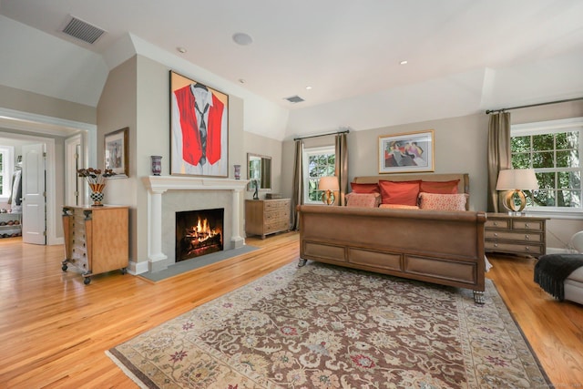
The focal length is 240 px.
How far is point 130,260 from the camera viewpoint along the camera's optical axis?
10.3ft

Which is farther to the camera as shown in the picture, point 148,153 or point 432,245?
point 148,153

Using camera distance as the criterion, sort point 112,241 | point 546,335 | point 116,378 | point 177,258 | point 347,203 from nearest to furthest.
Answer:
point 116,378
point 546,335
point 112,241
point 177,258
point 347,203

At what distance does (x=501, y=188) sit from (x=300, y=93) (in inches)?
152

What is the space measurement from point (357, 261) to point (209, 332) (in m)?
1.86

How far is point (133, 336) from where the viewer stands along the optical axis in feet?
5.77

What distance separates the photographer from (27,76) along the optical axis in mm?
3188

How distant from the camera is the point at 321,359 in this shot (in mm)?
1513

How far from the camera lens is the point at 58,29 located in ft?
9.34

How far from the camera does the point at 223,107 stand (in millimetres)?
4141

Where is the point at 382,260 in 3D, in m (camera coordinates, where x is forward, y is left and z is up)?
(2.78, -1.06, -0.77)

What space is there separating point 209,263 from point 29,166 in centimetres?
450

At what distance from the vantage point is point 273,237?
551cm

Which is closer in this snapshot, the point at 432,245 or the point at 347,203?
the point at 432,245

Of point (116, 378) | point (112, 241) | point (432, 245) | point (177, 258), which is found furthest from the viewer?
point (177, 258)

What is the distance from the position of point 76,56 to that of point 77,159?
221 centimetres

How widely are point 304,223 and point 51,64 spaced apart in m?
4.05

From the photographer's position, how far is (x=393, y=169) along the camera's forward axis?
16.9 feet

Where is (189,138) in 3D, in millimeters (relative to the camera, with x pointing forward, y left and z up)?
(3613, 1557, 844)

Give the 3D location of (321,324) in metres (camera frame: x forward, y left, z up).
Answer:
(1.91, -0.24, -1.04)

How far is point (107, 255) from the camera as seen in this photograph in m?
2.91

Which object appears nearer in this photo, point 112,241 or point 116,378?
point 116,378

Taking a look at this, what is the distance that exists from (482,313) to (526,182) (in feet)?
8.64
